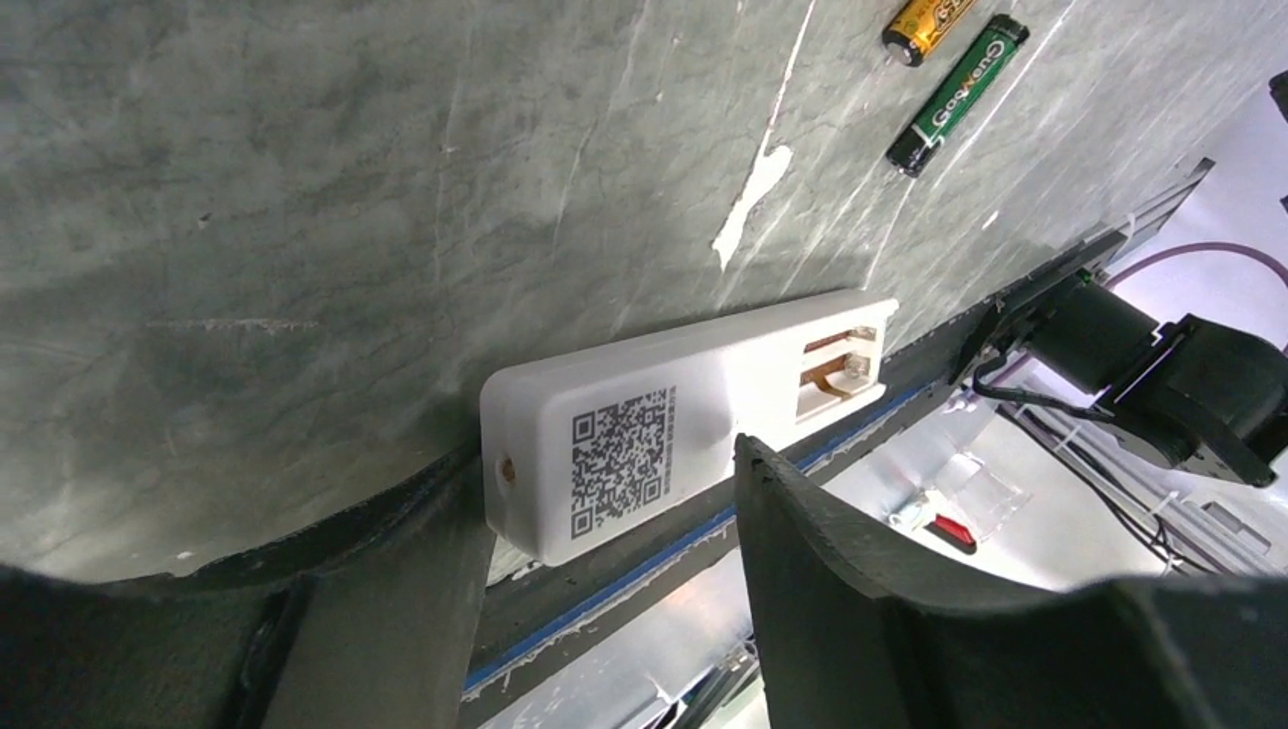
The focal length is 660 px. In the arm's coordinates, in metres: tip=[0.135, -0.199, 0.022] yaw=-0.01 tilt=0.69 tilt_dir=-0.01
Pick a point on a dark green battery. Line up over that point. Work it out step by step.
Dark green battery: at (1004, 37)
Going straight down, the gripper lands at: (615, 445)
Error right in the image: about 0.130 m
Error up in the image: about 0.053 m
Image right, in the arm's axes = (cos(yaw), sin(yaw)) = (cos(-0.01), sin(-0.01)) = (1.000, -0.010)
Image up, in the arm's axes = (-sin(yaw), cos(yaw)) = (0.010, 1.000)
Move = error right * image right + error up * image up = 0.130 * (1.000, -0.010) + 0.053 * (0.010, 1.000) = (0.131, 0.052) m
Goal = tip + move = (0.135, -0.199) + (0.131, 0.052) = (0.266, -0.147) m
Length of the move = sqrt(0.131^2 + 0.052^2) = 0.141 m
Lined up before moving (within 0.02 m)? 0.141 >= 0.02, so no
